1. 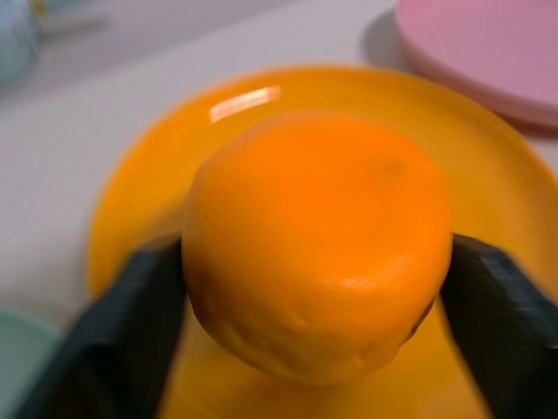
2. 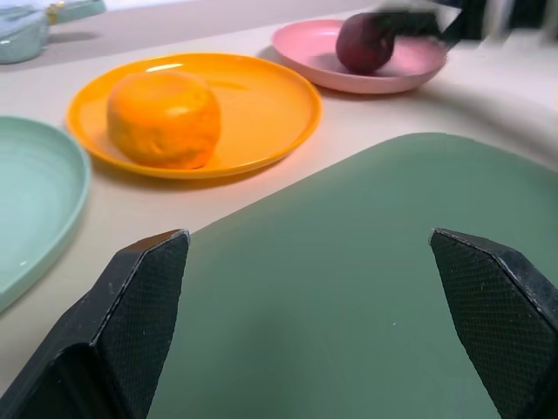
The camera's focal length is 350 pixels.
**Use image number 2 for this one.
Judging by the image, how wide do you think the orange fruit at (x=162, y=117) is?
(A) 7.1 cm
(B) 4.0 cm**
A

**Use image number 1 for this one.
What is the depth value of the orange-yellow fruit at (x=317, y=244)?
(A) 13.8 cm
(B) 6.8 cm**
B

